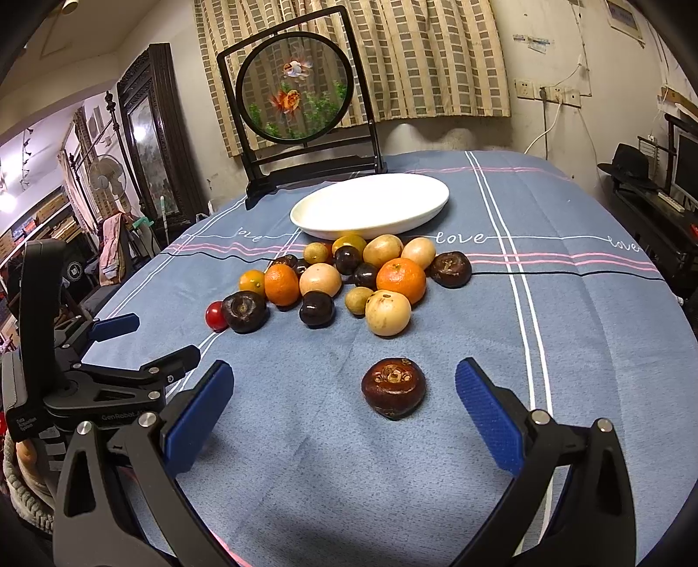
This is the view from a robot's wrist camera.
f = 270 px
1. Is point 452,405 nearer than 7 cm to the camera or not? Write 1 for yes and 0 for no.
0
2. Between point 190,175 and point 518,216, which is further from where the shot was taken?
point 190,175
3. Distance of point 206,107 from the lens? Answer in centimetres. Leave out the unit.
121.5
